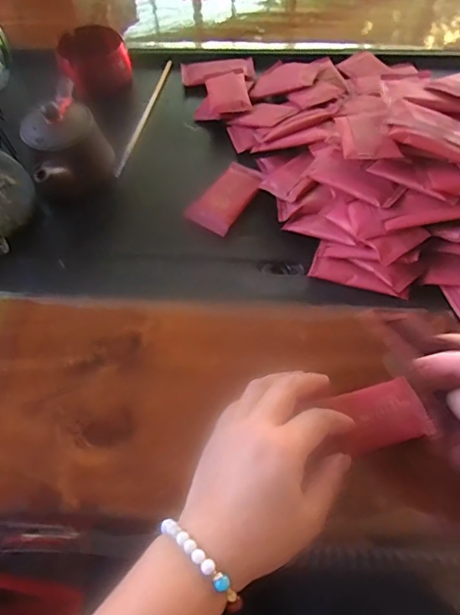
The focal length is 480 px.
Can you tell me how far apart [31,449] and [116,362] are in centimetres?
9.2

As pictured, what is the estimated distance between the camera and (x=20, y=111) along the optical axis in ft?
2.252

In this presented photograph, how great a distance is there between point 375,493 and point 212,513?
12.5 cm

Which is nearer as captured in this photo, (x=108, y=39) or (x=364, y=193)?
(x=364, y=193)

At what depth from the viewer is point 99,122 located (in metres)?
0.613

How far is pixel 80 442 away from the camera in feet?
1.217

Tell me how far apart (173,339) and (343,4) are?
0.561 metres

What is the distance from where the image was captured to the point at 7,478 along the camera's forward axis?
36.0 cm

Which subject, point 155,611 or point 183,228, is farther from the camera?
point 183,228

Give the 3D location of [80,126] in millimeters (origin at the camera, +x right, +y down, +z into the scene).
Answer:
(-150, -181, 485)

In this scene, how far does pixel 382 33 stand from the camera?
0.666 metres

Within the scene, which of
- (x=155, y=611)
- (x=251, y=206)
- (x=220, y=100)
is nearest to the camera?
(x=155, y=611)

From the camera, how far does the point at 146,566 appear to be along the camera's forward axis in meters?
0.274

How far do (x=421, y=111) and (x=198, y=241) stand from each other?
0.231 meters

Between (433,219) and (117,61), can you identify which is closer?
(433,219)

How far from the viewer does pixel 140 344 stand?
0.415 metres

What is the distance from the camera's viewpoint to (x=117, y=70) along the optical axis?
601mm

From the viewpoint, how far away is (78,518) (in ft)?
1.112

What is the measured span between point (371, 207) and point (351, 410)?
0.597ft

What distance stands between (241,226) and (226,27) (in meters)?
0.335

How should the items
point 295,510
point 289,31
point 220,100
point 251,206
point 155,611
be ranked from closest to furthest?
point 155,611
point 295,510
point 251,206
point 220,100
point 289,31

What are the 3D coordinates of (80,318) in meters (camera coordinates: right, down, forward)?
(-0.132, 0.010, 0.429)

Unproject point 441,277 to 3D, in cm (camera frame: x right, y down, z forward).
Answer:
(19.0, -2.7, 43.4)
